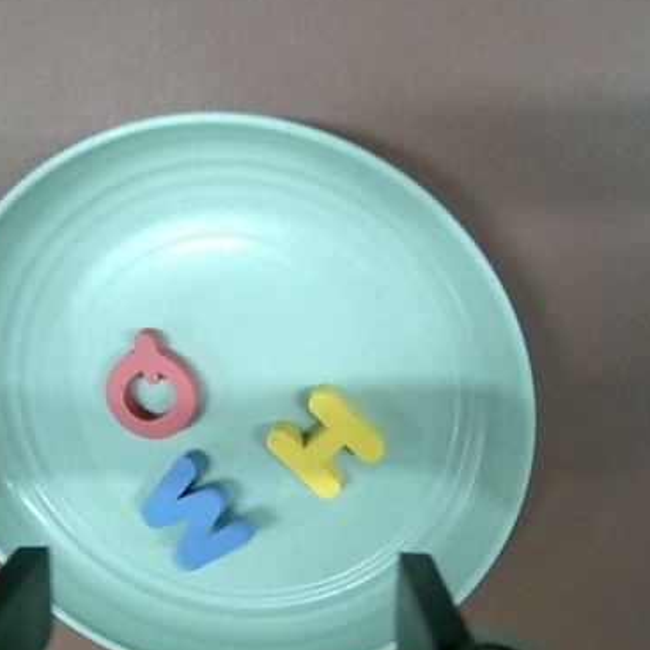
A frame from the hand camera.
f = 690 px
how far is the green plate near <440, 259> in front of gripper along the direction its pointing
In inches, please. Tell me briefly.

Estimated 2.0 in.

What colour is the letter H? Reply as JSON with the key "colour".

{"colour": "yellow"}

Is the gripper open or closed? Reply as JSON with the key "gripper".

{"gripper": "open"}

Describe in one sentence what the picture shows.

Three colourful letter-shaped pieces lie on a pale green plate on a brownish surface, with two dark gripper fingers at the bottom of the view.

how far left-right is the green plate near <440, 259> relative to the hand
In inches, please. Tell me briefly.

Just about 2.5 in to the right.

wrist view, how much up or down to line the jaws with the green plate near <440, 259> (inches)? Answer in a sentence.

Offset is 3.2 in up.

